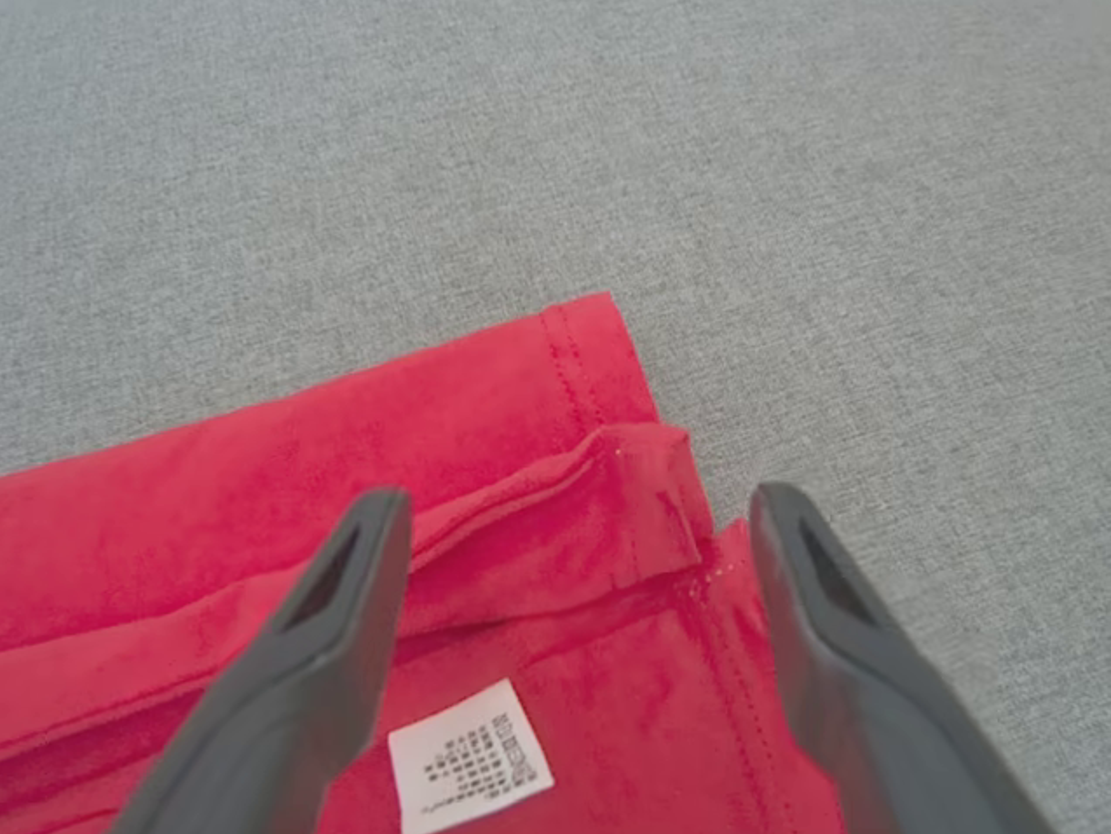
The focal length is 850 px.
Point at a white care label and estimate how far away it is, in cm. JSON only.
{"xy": [471, 770], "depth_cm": 15.8}
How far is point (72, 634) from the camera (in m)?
0.180
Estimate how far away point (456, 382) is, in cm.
20.3
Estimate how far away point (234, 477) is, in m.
0.196
